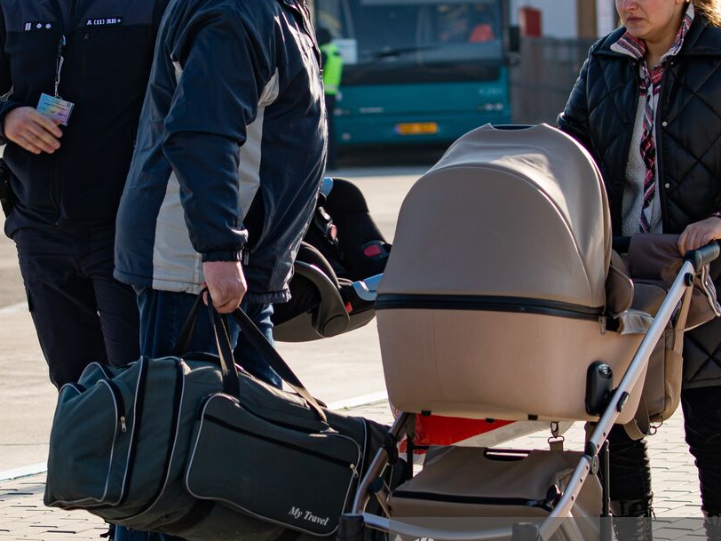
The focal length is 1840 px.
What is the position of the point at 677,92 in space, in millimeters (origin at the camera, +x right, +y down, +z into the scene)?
(856, -480, 4961)

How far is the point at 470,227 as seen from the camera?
4.32 m

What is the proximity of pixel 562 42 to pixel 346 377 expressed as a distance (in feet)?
84.4

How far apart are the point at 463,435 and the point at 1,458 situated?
354cm

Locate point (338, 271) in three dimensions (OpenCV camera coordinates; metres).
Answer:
(-0.06, 0.00, 5.44)

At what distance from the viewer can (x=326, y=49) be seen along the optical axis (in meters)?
25.3

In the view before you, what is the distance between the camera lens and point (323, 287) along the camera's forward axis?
5.21 meters

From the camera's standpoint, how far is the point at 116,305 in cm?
532

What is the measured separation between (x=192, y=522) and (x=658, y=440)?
362cm

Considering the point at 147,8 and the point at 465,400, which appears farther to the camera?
the point at 147,8

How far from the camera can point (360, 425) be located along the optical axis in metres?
4.66

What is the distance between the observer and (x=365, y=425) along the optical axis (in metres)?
4.66

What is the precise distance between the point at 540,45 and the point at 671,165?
33.5 m

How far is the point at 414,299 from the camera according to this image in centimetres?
435

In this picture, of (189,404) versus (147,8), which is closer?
(189,404)

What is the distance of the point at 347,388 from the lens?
30.9 ft

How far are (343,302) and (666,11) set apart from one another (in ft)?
4.02

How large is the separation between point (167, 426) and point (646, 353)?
1171mm

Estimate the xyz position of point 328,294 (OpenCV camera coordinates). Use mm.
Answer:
(-90, 68, 5232)

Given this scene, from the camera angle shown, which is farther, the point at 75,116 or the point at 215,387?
the point at 75,116

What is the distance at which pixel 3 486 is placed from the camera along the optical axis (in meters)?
7.02
